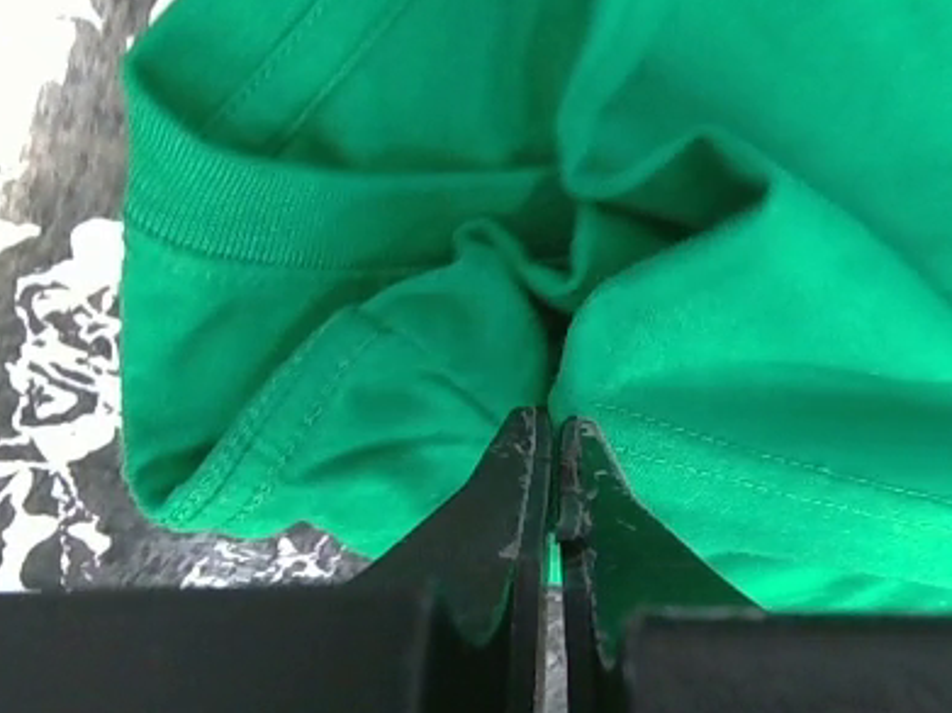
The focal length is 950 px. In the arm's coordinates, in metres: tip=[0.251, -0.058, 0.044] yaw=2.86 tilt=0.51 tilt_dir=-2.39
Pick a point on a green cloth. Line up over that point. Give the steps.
Green cloth: pixel (841, 115)
Going straight down, the gripper lands at: (519, 362)
Offset right in the picture ≈ 0.057 m
Offset up in the picture ≈ 0.044 m
Picture right, in the arm's axes = (cos(yaw), sin(yaw)) = (cos(2.86), sin(2.86)) = (-0.961, 0.278)
Picture up, in the arm's axes = (-sin(yaw), cos(yaw)) = (-0.278, -0.961)
Move = offset right · picture right + offset up · picture up = 0.057 · (-0.961, 0.278) + 0.044 · (-0.278, -0.961) = (-0.067, -0.026) m
Target = tip + move = (0.251, -0.058) + (-0.067, -0.026) = (0.184, -0.084) m
Length of the move = √((-0.067)² + (-0.026)²) = 0.072 m
Already lined up (within 0.02 m)? 0.072 ≥ 0.02, so no
